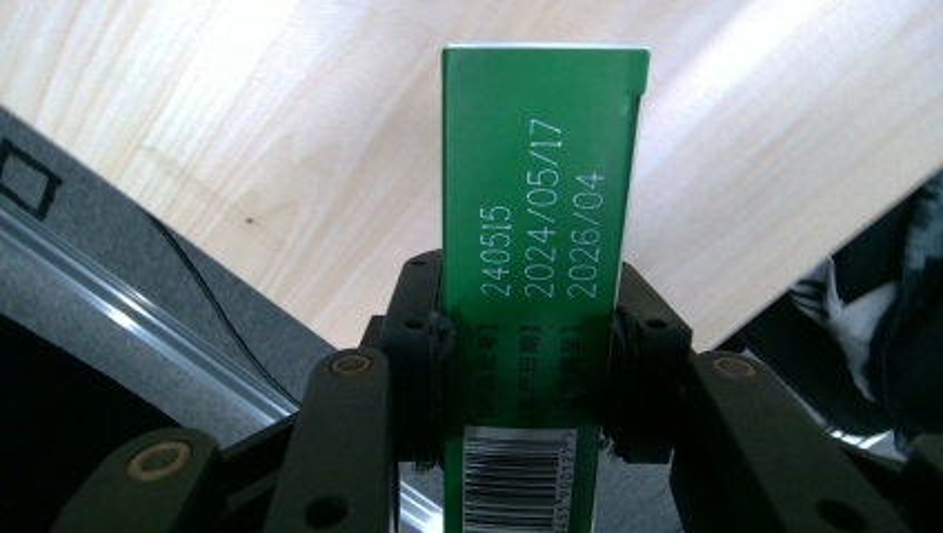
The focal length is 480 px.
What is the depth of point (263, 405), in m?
1.12
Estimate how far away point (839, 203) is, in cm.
24.8
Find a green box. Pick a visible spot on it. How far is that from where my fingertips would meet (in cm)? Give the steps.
Where the fingertips would meet: at (511, 298), depth ~ 11.4 cm
Green box: at (541, 101), depth ~ 7.0 cm
Ahead = object depth - fingertip depth = 7.0 - 11.4 = -4.4 cm
Right of the fingertips ~ 0.1 cm
Down from the fingertips ~ -3.1 cm
Straight-line distance = sqrt(ahead**2 + right**2 + down**2) = sqrt((-4.4)**2 + 0.1**2 + (-3.1)**2) = 5.4 cm
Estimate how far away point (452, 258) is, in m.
0.08
